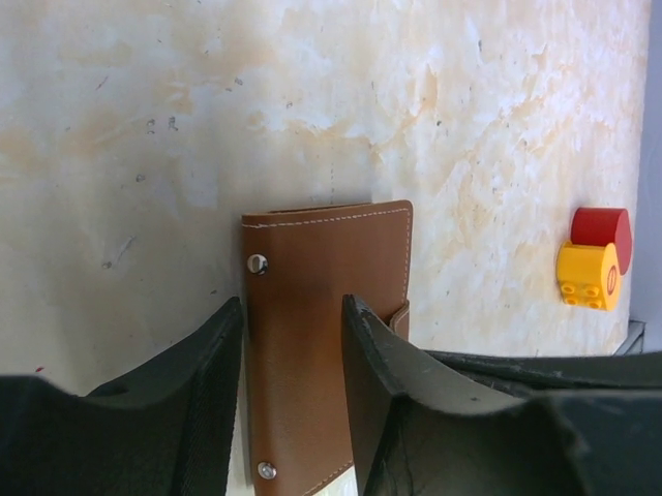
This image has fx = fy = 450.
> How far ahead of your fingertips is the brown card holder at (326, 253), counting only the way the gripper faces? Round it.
0.02 m.
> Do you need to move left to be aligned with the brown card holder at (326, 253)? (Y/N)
N.
